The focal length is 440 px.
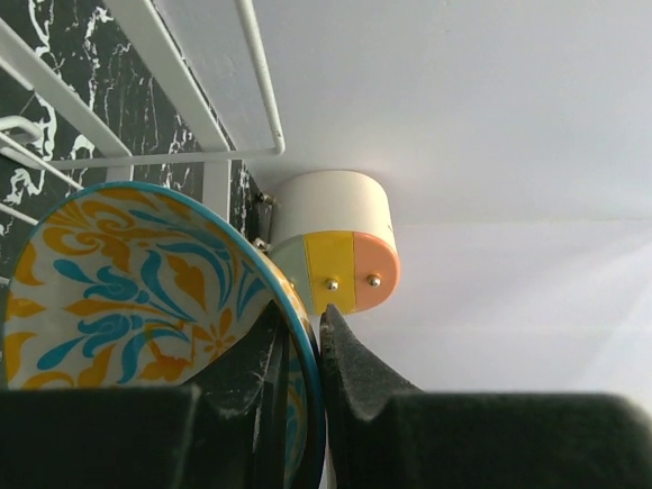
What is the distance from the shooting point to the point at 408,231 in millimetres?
1027

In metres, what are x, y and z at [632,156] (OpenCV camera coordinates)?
(0.515, -0.147, 0.754)

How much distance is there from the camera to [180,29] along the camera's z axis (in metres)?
0.445

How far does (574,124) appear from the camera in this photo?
66.1cm

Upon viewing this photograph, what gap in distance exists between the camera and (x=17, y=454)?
3.0 cm

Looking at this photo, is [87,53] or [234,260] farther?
[87,53]

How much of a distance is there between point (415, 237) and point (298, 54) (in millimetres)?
603

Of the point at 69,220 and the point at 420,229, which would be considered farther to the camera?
the point at 420,229

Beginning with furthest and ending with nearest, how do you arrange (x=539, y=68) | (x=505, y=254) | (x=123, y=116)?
(x=505, y=254), (x=539, y=68), (x=123, y=116)

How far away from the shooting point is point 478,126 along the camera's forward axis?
66.8 centimetres

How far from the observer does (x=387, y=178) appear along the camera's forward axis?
2.707 ft

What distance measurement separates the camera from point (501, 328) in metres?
0.944

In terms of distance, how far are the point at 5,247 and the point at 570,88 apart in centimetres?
64.0

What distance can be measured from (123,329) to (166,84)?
0.096 meters

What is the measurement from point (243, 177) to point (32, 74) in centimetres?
55.8

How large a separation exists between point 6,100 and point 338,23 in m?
0.342

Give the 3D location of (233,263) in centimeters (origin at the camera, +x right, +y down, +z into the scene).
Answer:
(-3.2, 0.7, 14.9)

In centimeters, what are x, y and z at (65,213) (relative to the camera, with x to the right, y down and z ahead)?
(-8.1, -1.0, 13.3)

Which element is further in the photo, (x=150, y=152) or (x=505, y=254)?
(x=505, y=254)

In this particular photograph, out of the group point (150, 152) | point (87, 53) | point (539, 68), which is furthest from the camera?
point (539, 68)

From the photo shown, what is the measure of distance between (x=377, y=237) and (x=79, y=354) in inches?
23.48

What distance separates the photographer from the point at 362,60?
0.522 metres

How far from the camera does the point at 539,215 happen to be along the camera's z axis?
3.229 feet
